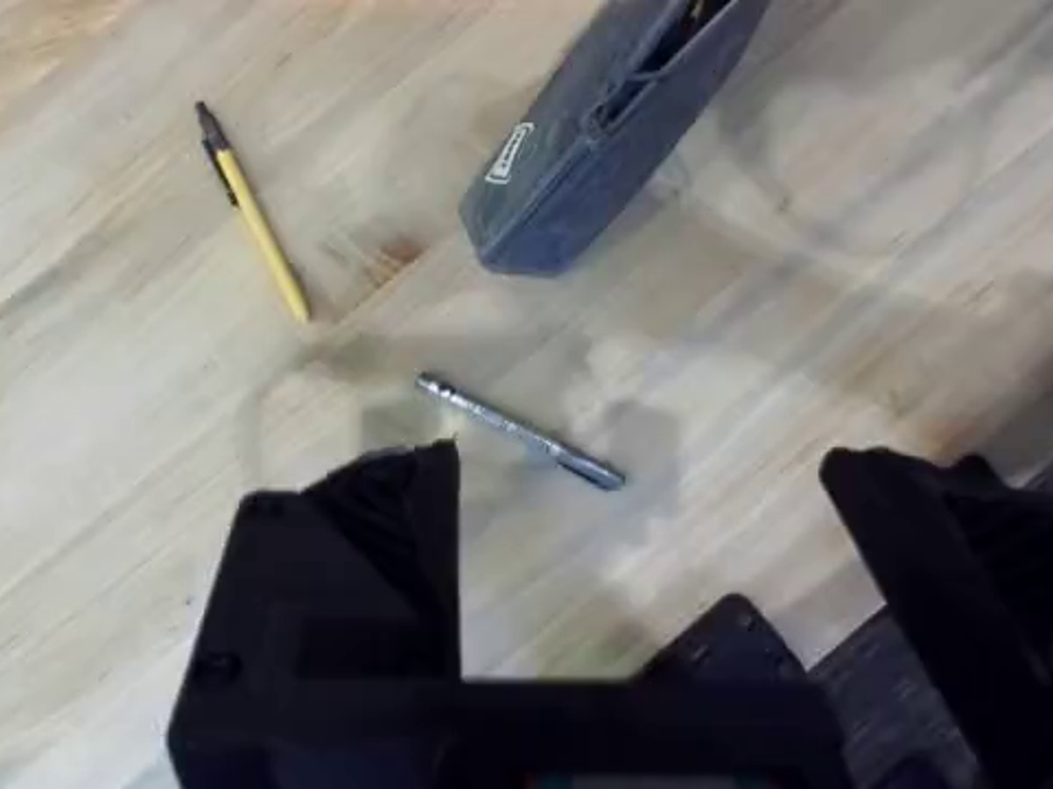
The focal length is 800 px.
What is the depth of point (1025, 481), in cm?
51.4
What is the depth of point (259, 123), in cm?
49.2
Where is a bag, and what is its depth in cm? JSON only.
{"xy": [650, 62], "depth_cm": 40.4}
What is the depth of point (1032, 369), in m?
0.515
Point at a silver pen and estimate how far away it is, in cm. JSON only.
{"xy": [578, 461], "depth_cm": 49.1}
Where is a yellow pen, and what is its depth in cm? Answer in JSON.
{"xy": [216, 141], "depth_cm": 48.2}
